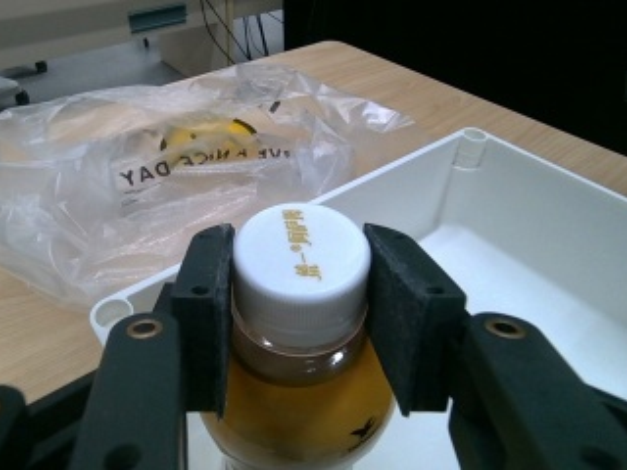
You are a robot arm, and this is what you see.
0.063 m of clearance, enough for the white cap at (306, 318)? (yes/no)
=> yes
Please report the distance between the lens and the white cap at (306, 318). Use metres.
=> about 0.079 m
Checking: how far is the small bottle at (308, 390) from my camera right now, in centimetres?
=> about 8.5 cm
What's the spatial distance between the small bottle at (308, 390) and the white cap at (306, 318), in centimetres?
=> about 1.7 cm
